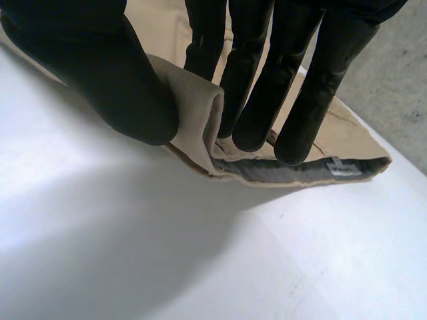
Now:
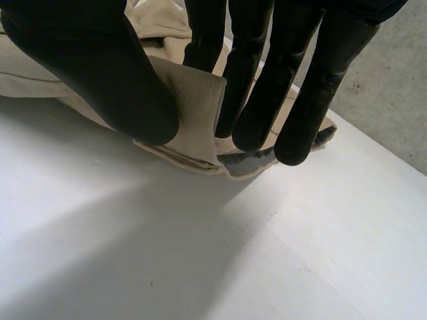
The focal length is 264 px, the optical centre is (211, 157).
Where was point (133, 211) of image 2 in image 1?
[178, 258]
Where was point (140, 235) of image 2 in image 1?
[183, 290]
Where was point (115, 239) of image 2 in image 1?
[157, 293]
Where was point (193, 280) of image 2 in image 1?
out of view
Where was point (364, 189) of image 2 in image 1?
[420, 242]
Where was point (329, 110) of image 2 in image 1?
[379, 136]
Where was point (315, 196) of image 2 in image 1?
[368, 248]
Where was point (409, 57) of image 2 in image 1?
out of view
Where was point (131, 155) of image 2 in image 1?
[179, 185]
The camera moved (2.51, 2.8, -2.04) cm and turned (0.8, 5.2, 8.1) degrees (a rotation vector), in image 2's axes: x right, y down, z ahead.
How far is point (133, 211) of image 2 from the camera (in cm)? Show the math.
Match in image 1: (178, 258)
Lens distortion: small
Without the rotation = (178, 258) rotated by (-0.8, -5.2, -8.1) degrees = (168, 269)
Disparity in y = 269 − 211 = 58 px
Pixels from centre = 269 − 157 = 112 px
Depth = (focal length × move down − pixels from centre × move ahead) / disparity = (264 × 2.8 − 112 × (-2.04)) / 58 = (739.2 − (-228.48)) / 58 = 967.68 / 58 = 16.7 cm
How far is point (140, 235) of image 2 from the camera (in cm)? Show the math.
Match in image 1: (183, 290)
Lens distortion: small
Without the rotation = (183, 290) rotated by (-0.8, -5.2, -8.1) degrees = (178, 300)
Disparity in y = 300 − 235 = 65 px
Pixels from centre = 300 − 157 = 143 px
Depth = (focal length × move down − pixels from centre × move ahead) / disparity = (264 × 2.8 − 143 × (-2.04)) / 65 = (739.2 − (-291.72)) / 65 = 1030.92 / 65 = 15.9 cm
